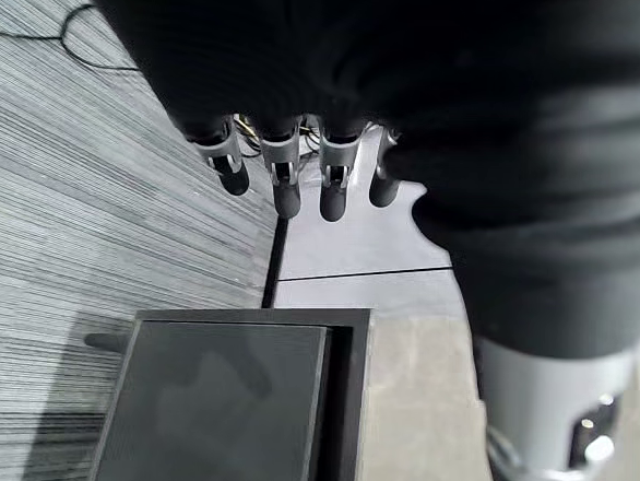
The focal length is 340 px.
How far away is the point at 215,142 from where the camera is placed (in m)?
0.135

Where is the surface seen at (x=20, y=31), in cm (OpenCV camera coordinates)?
(-52.0, -36.3, 59.2)

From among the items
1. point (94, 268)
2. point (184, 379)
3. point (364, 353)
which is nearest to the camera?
point (364, 353)

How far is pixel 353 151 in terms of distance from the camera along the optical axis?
0.149 m

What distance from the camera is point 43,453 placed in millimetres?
575

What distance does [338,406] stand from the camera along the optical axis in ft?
0.985

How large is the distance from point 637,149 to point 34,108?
2.655 feet

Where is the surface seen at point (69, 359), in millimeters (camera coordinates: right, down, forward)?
(-463, 220, 619)

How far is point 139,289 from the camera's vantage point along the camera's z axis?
0.739 metres

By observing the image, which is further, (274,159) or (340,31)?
(274,159)

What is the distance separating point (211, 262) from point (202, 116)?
0.855 m

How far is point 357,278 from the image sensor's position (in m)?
0.858

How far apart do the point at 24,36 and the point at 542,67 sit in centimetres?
84.2

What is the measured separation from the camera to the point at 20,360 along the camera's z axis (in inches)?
21.88

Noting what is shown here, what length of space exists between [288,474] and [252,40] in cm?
34.4

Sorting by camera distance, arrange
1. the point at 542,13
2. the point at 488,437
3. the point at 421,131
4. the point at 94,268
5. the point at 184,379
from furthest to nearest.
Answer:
the point at 94,268 > the point at 184,379 > the point at 488,437 > the point at 421,131 > the point at 542,13

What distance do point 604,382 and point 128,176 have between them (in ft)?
2.721

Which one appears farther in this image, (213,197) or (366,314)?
(213,197)

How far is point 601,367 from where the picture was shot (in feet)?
0.198

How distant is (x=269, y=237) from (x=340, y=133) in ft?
3.173

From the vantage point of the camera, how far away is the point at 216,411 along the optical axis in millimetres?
370

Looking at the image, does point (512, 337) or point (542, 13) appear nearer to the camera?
point (542, 13)

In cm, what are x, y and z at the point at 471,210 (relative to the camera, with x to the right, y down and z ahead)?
(2.7, -0.5, 6.1)
